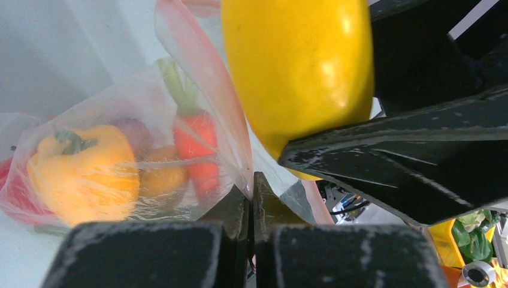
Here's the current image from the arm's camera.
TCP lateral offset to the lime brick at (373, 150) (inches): not visible
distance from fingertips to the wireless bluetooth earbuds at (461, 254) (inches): wireless bluetooth earbuds not visible
